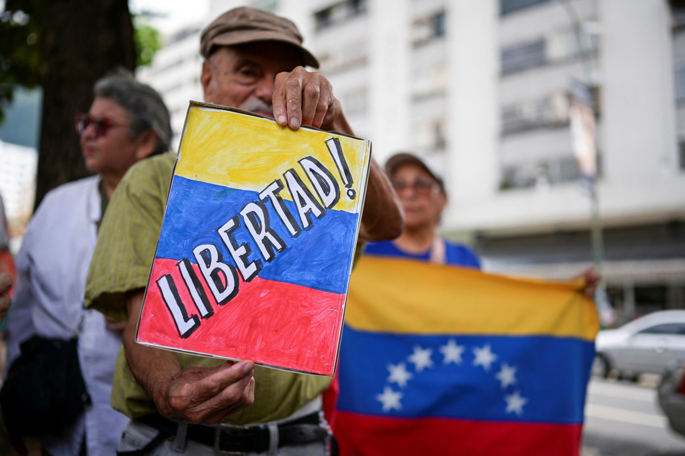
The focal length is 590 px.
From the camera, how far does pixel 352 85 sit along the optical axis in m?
27.2

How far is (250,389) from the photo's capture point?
1.08 metres

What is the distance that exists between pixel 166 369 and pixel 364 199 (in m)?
0.55

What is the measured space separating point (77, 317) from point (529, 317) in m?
2.35

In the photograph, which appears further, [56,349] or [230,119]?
[56,349]

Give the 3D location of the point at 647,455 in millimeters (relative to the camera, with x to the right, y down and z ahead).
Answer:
(3216, 2397, 6219)

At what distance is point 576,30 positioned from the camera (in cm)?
1667

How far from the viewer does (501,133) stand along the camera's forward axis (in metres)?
22.1

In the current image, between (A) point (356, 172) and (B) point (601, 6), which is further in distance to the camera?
(B) point (601, 6)

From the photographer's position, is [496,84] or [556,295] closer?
[556,295]

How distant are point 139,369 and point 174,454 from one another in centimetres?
25

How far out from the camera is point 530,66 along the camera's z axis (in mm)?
21438

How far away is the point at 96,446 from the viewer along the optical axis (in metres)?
1.86

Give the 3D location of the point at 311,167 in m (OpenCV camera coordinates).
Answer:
(-0.06, -0.12, 1.17)

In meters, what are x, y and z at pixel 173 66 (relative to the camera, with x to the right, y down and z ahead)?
(-14.51, -13.83, 50.50)

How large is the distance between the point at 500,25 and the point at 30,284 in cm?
2264

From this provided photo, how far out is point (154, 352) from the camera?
1297mm

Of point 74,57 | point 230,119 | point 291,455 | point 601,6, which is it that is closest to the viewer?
point 230,119

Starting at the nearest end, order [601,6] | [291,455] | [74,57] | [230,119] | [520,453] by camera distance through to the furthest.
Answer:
[230,119], [291,455], [520,453], [74,57], [601,6]

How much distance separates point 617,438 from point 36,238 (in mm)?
6874

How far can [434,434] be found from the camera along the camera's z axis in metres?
2.94

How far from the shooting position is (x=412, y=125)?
973 inches

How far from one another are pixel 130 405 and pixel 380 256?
84.5 inches
